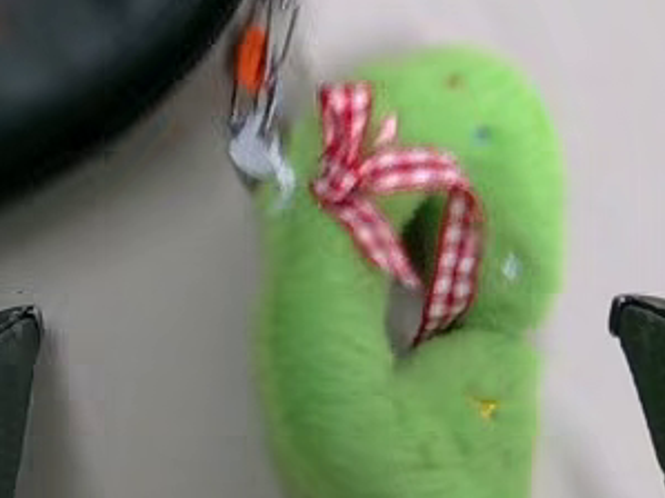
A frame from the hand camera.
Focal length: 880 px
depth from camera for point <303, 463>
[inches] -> 4.2
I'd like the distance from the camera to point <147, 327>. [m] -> 0.111
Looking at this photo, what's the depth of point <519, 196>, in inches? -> 4.9
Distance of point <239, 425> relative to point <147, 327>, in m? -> 0.018
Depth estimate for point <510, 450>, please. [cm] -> 11.6
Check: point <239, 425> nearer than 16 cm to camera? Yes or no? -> yes
